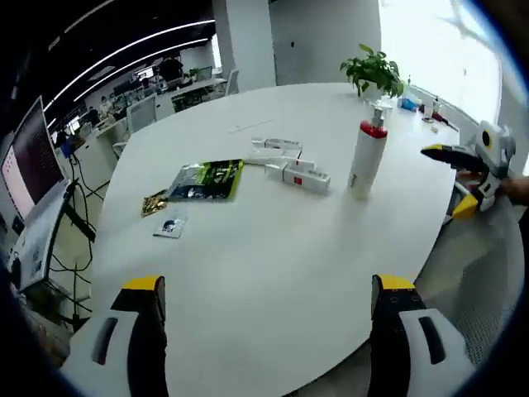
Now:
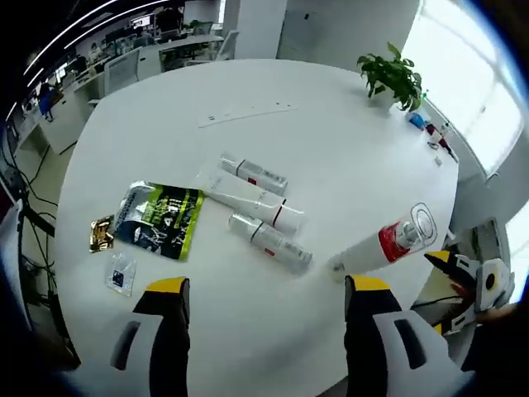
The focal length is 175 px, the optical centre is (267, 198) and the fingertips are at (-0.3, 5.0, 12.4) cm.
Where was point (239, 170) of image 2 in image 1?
[266, 143]
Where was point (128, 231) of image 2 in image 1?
[182, 193]
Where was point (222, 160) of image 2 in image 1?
[253, 142]
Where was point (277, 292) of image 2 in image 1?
[307, 209]
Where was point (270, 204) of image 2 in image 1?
[291, 156]
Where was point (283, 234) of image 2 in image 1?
[305, 167]
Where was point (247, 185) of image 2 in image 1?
[273, 150]
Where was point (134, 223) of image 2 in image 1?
[187, 187]
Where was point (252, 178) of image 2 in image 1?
[276, 146]
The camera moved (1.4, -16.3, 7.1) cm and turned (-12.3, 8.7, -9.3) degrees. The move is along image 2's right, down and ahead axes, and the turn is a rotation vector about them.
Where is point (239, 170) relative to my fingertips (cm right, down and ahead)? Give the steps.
Same point in image 1: (266, 143)
Lens distortion: small
With the camera's turn undone = (266, 143) rotated by (12.3, -8.7, 9.3) degrees = (251, 96)
Parallax in y = 96 - 170 = -74 px
Pixels from centre = 96 - 198 = -102 px
Depth = (focal length · move down - pixels from centre · move ahead) / parallax = (175 · (-16.3) - (-102) · 7.1) / (-74) = (-2852.5 - (-724.2)) / (-74) = -2128.3 / (-74) = 28.8 cm
Right of the camera ≈ -4.8 cm
Down from the camera ≈ -4.6 cm
From the fingertips = (right, down, depth) - fingertips = (-4.8, -4.6, 28.8) - (-0.3, 5.0, 12.4) = (-4.5, -9.6, 16.4) cm
Between the fingers? no
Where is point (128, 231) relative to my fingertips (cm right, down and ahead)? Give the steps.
Same point in image 1: (182, 193)
Lens distortion: too large to triangulate
Estimated depth ≈ 21.4 cm
Right of the camera ≈ -22.6 cm
Down from the camera ≈ 5.5 cm
From the fingertips = (right, down, depth) - fingertips = (-22.6, 5.5, 21.4) - (-0.3, 5.0, 12.4) = (-22.3, 0.5, 9.0) cm
Between the fingers? no
